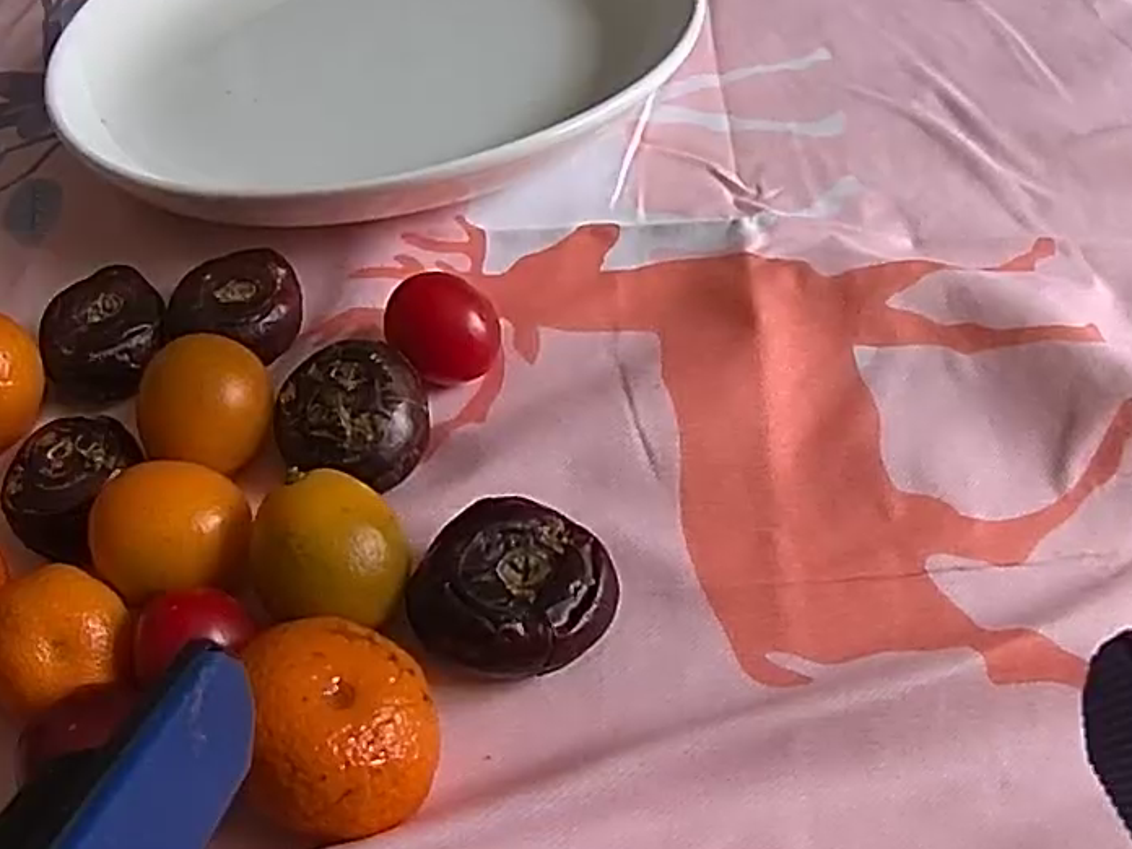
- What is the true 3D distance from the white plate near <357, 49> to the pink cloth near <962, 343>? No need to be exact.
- Close to 26 centimetres.
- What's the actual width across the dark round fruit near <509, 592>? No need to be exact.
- Around 4 centimetres, I'd say.
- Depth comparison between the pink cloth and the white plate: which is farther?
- I'd go with the white plate.
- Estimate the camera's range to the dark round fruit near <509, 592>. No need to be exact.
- That's 20 centimetres.
